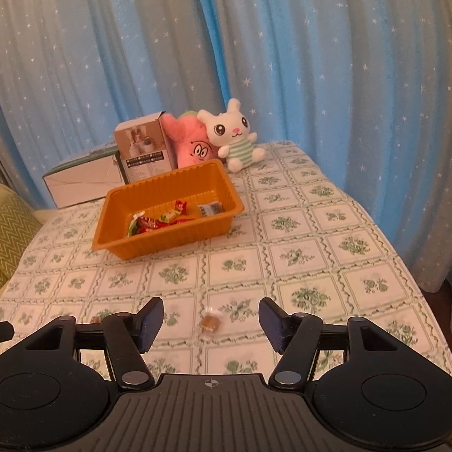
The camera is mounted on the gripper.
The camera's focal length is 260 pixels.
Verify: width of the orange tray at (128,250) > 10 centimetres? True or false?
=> true
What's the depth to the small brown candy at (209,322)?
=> 32.5 centimetres
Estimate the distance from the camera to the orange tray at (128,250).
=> 45.5 centimetres
